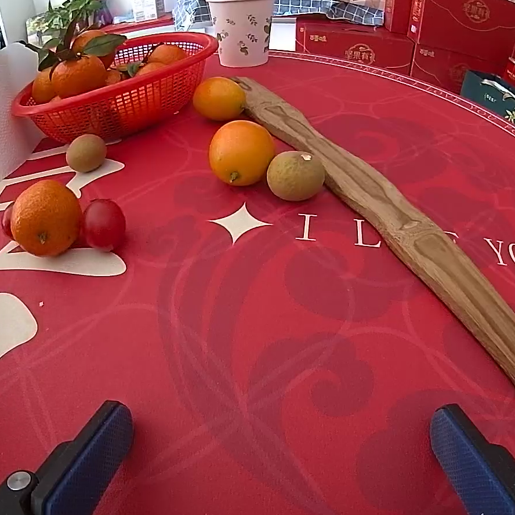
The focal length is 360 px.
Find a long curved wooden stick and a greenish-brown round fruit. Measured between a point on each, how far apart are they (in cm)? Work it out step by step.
Long curved wooden stick: pixel (416, 239), depth: about 15.0 cm
Greenish-brown round fruit: pixel (293, 174), depth: about 15.8 cm
Offset in the image plane: about 6.3 cm
Depth offset = 15.8 - 15.0 = 0.8 cm
Distance = sqrt(offset in the image plane^2 + depth offset^2) = sqrt(6.3^2 + 0.8^2) = 6.4 cm
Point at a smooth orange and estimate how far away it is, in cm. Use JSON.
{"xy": [242, 151], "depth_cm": 16.0}
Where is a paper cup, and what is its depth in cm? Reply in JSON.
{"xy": [242, 14], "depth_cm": 25.5}
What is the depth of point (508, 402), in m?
0.113
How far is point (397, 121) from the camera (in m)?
0.236
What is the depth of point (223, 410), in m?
0.115
